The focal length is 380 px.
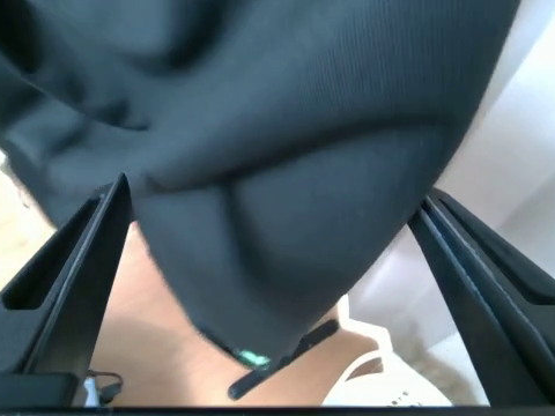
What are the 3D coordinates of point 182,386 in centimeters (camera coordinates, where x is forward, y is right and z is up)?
(104.3, -27.4, -51.3)

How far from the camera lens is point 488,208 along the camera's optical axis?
74.0cm

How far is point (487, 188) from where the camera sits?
72.5 centimetres

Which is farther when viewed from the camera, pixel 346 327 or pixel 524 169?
pixel 346 327

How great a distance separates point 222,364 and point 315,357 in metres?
0.280

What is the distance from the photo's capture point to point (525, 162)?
647 mm

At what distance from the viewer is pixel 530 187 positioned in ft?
2.169

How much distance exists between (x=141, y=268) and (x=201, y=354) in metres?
0.362

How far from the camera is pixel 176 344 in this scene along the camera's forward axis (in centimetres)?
111.2

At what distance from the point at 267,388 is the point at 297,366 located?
110mm

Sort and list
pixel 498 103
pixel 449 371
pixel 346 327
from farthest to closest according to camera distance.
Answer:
pixel 346 327
pixel 449 371
pixel 498 103

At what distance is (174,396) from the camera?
1.022 meters

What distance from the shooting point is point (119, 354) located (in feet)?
3.489

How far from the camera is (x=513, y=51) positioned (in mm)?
582

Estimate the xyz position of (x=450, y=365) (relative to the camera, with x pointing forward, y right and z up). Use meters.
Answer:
(0.989, 0.437, -0.403)

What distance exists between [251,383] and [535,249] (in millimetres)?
777

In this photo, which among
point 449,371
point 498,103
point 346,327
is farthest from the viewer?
point 346,327

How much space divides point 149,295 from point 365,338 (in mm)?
710

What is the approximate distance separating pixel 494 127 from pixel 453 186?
0.148 meters

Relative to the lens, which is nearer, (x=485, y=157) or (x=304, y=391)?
(x=485, y=157)

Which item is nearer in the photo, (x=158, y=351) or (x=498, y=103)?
(x=498, y=103)

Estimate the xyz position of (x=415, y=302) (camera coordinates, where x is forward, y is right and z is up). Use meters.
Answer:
(1.041, 0.369, -0.255)

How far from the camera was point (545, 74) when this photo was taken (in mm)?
568
